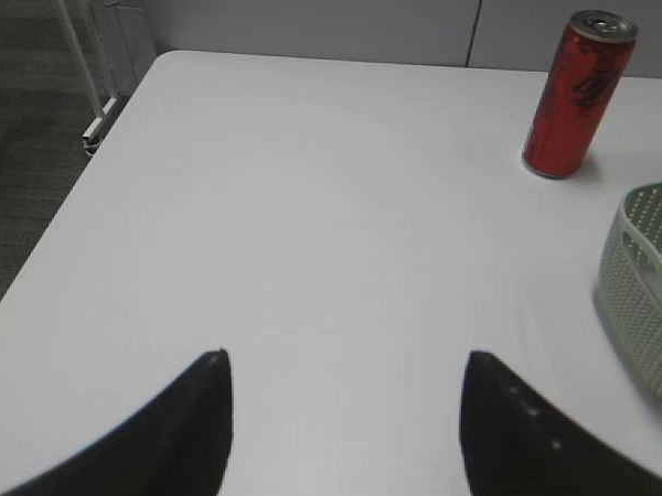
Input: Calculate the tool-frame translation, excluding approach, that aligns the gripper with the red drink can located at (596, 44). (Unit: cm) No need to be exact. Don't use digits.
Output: Twenty centimetres to the right / seven centimetres up
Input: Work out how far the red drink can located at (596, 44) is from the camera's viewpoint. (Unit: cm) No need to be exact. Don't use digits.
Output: Forty-three centimetres
